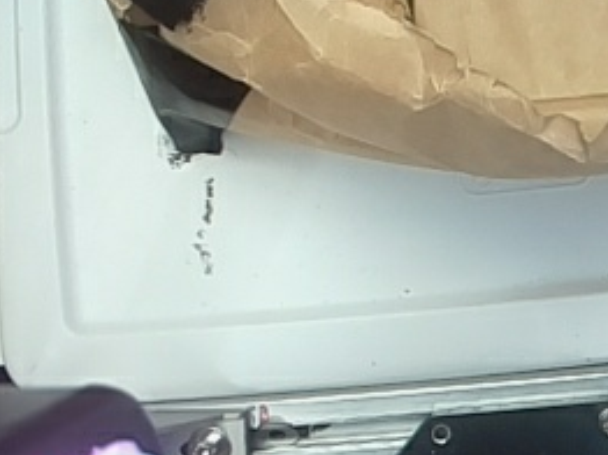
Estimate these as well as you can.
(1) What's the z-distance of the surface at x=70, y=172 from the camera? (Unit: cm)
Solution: 30.4 centimeters.
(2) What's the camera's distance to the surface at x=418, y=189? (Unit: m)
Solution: 0.279 meters.
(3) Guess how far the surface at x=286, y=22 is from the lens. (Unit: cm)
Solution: 17.1 centimeters.
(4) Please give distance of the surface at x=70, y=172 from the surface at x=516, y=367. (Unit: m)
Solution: 0.181 meters.
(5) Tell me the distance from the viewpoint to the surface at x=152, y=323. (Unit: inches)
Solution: 11.7 inches.
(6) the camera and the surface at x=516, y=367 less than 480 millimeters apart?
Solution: Yes.
